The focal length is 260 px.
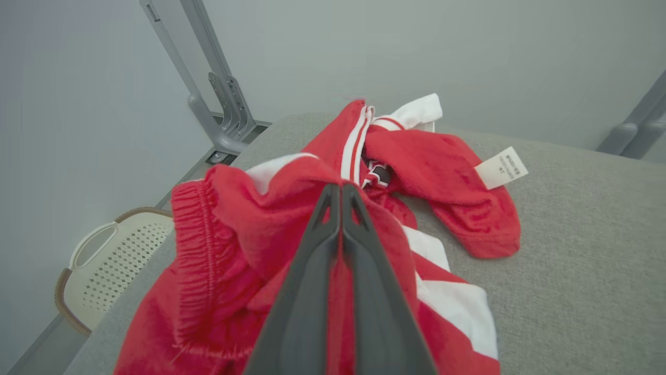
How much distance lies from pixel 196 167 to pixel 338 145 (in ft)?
2.17

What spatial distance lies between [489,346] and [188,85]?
75.6cm

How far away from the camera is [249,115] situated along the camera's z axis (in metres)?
0.79

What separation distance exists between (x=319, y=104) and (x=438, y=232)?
53.8 centimetres

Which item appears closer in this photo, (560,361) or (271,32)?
(560,361)

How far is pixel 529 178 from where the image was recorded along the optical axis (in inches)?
9.08

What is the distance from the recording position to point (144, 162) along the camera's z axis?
59.0 cm

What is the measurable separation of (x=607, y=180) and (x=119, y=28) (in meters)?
0.77

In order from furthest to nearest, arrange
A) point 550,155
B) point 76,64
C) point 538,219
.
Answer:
point 76,64 > point 550,155 > point 538,219

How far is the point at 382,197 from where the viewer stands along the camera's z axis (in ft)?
0.68

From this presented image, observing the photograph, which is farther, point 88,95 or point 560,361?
point 88,95

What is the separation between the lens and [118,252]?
1.779 feet

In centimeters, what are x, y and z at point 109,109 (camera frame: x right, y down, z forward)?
(-45.2, -14.1, 49.7)

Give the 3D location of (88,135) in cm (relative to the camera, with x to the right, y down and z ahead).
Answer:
(-47.6, -8.6, 47.4)

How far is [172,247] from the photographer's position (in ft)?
0.83

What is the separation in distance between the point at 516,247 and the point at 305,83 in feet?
1.89

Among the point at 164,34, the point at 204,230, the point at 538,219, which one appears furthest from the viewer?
the point at 164,34

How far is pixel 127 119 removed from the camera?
0.53 metres

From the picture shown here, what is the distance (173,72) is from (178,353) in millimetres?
659

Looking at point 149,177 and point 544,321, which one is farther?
point 149,177

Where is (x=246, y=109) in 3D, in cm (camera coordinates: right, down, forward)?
(-26.2, -21.3, 76.8)

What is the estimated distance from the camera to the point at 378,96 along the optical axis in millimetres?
592

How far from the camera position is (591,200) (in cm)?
20.8
